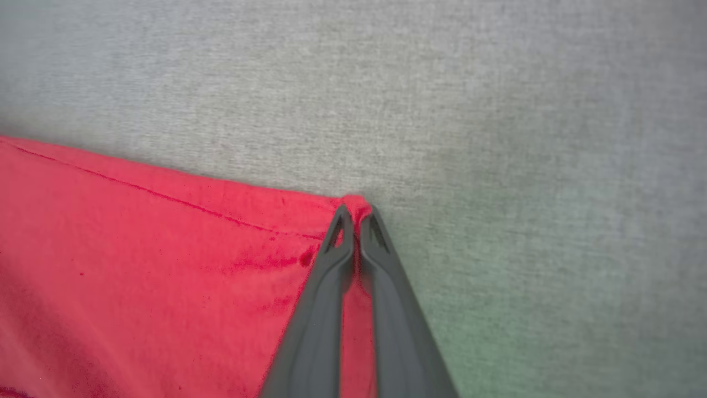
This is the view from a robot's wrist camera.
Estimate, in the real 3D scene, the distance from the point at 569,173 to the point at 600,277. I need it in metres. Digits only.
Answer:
0.037
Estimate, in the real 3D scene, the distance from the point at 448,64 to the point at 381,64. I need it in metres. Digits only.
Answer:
0.026
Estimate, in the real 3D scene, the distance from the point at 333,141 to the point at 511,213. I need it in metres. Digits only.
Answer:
0.072
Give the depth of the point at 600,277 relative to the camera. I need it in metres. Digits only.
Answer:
0.089
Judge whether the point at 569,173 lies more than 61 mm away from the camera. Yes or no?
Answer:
Yes.
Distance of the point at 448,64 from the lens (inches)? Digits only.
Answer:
4.1
